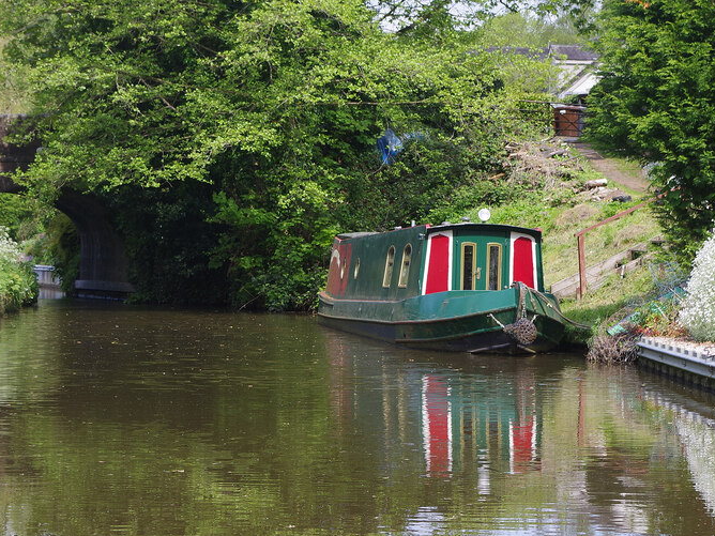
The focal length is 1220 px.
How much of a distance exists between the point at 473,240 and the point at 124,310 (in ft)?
40.4

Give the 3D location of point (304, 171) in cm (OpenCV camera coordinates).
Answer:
(-111, -203, 2553)

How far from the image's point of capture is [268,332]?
21.2m

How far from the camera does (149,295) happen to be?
107ft

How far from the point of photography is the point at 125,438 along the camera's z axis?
8.99 metres

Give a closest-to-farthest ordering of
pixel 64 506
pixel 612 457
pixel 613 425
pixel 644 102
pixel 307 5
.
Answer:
pixel 64 506 → pixel 612 457 → pixel 613 425 → pixel 644 102 → pixel 307 5

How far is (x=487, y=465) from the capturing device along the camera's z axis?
27.0ft

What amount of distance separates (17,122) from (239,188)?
5.91 m

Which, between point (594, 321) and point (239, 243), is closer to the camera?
point (594, 321)

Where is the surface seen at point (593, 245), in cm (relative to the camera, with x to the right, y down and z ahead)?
(445, -43, 2327)

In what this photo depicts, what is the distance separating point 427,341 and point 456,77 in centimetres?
1057

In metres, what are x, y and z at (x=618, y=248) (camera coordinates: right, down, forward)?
(4.67, -0.35, 22.17)

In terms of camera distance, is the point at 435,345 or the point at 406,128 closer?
the point at 435,345

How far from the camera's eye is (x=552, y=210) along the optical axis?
1049 inches

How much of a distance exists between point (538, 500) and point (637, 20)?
10.6m

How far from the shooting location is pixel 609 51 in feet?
54.3

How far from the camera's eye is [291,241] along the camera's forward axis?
27.9 m

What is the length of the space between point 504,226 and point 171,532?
1270 cm

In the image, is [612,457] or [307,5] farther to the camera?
[307,5]

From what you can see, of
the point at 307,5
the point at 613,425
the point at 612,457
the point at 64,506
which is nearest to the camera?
the point at 64,506

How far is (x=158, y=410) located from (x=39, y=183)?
17338 millimetres

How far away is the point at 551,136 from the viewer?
2832 cm

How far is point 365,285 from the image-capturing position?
21393 millimetres
